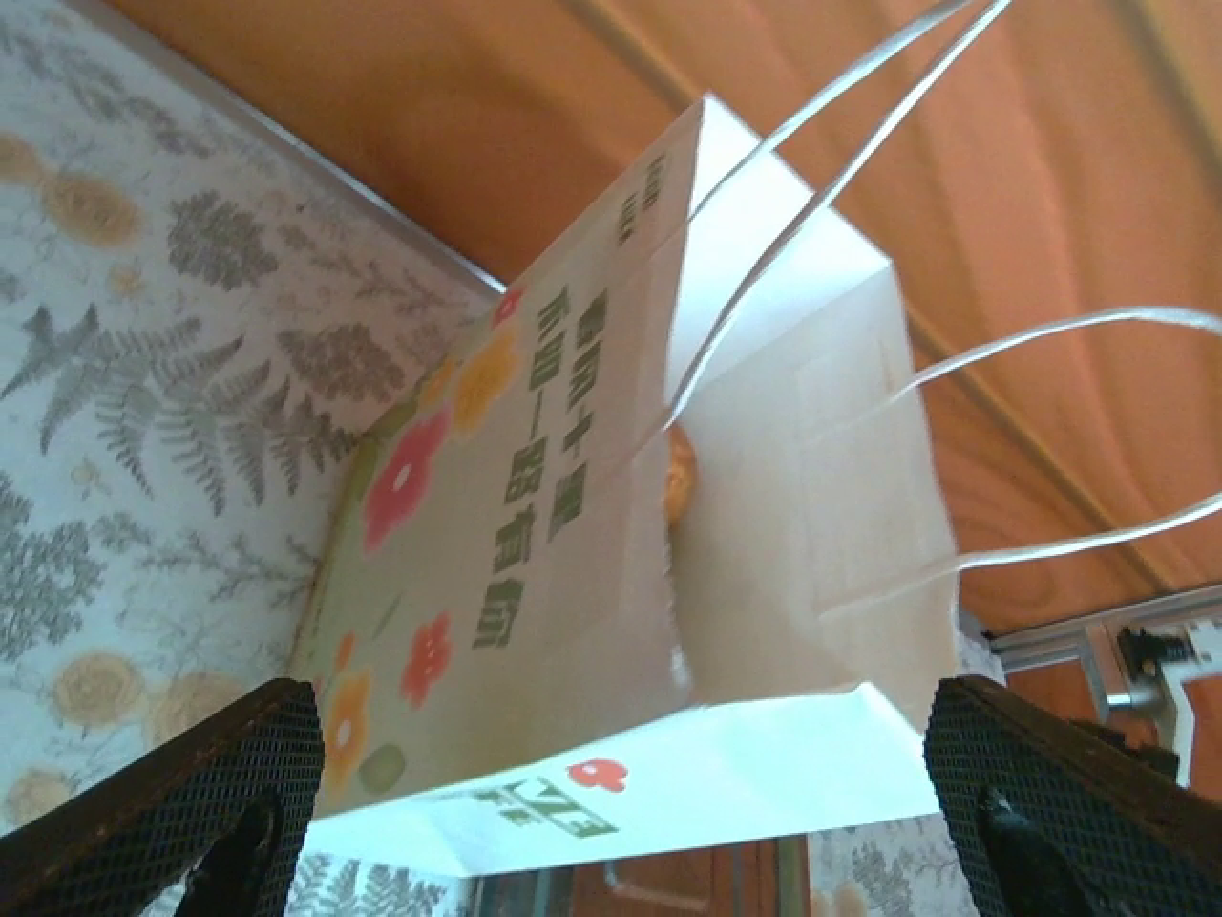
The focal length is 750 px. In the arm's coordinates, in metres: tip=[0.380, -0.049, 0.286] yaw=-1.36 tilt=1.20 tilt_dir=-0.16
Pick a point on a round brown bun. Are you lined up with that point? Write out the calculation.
Round brown bun: pixel (684, 476)
Spot straight below the gripper: (98, 865)
Error right in the image ≈ 0.135 m
Error up in the image ≈ 0.145 m
Image right, in the arm's axes = (cos(yaw), sin(yaw)) = (cos(-1.36), sin(-1.36)) = (0.209, -0.978)
Image up, in the arm's axes = (-sin(yaw), cos(yaw)) = (0.978, 0.209)
Move = error right * image right + error up * image up = 0.135 * (0.209, -0.978) + 0.145 * (0.978, 0.209) = (0.170, -0.102) m
Goal = tip + move = (0.380, -0.049) + (0.170, -0.102) = (0.550, -0.151) m
Length of the move = sqrt(0.170^2 + (-0.102)^2) = 0.198 m
Lined up (within 0.02 m)? 0.198 >= 0.02, so no
